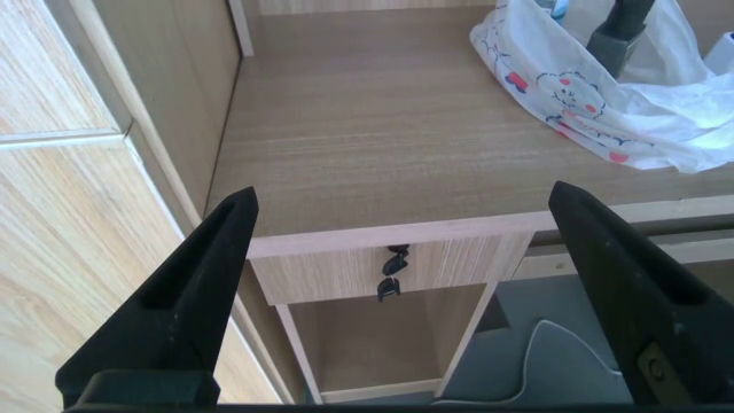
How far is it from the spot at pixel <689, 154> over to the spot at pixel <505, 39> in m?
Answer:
0.221
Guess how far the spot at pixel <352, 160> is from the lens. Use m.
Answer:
0.389
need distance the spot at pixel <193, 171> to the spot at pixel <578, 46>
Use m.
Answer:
0.381
